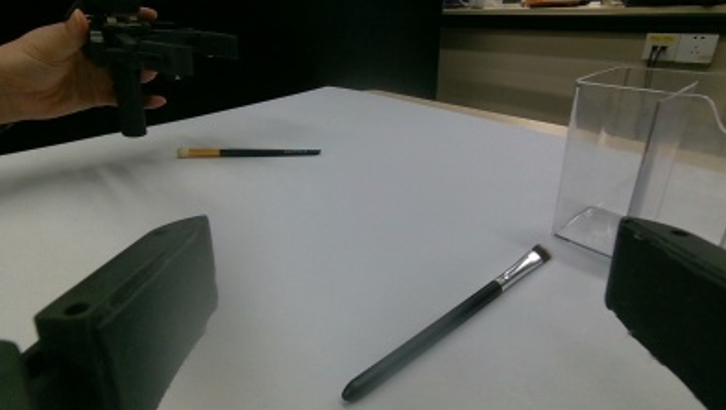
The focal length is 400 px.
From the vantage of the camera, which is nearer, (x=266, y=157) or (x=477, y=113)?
(x=266, y=157)

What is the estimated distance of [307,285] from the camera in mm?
232

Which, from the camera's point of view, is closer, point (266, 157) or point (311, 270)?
point (311, 270)

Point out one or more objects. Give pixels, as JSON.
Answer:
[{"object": "cluttered counter", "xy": [601, 10]}]

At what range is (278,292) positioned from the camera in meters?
0.228

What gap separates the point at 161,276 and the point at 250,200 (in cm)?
27.7

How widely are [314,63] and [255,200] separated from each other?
90.4cm

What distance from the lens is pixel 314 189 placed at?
34.9cm

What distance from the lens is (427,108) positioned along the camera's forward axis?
1.849 ft

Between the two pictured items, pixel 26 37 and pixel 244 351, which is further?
pixel 26 37

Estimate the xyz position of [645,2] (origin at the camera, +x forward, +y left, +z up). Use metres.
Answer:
(1.190, -0.862, 0.618)

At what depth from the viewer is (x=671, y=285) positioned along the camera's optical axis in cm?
7.0

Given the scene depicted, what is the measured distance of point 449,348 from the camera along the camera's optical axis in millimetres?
183

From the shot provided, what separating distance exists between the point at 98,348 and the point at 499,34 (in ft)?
5.782

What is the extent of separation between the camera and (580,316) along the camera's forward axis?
0.637 ft

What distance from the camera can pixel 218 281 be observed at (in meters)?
0.241

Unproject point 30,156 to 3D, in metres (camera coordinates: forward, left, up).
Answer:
(0.483, 0.395, 0.058)

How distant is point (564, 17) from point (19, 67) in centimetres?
120.8
